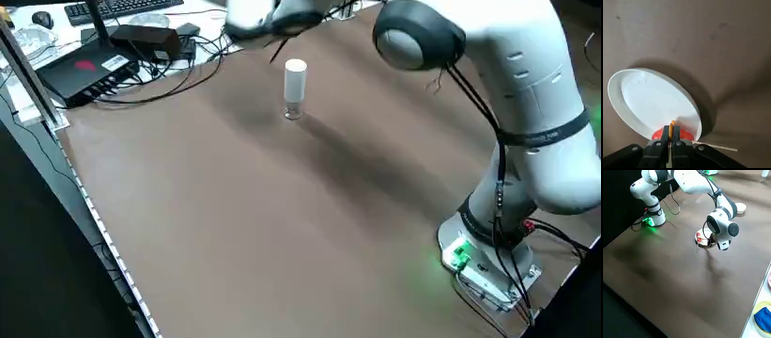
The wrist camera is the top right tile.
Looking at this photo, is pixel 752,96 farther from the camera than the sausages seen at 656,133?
no
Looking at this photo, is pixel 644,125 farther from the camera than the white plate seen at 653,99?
yes
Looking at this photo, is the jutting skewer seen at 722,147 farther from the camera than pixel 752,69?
yes
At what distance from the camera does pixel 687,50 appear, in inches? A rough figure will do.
about 7 inches
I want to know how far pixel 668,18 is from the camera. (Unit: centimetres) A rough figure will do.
about 15 centimetres
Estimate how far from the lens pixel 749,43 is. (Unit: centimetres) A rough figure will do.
about 14 centimetres
